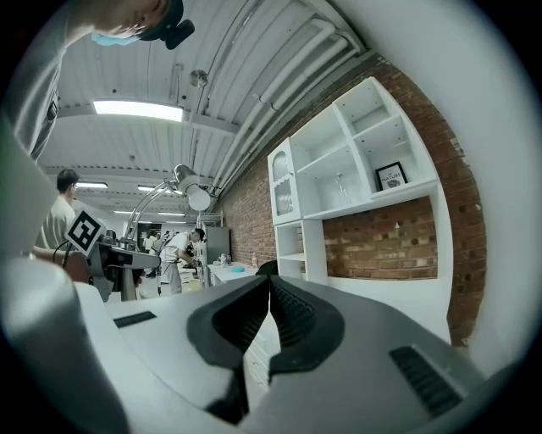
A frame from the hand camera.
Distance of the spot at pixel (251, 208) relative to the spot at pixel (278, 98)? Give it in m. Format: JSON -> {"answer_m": 1.521}
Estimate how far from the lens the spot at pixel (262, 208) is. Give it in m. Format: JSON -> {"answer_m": 1.756}
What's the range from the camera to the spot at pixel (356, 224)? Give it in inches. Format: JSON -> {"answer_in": 30.5}
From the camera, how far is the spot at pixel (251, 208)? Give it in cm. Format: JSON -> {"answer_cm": 203.1}
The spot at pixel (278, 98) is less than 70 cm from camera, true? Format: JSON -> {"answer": false}
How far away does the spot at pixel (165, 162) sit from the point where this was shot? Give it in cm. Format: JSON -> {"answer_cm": 225.7}
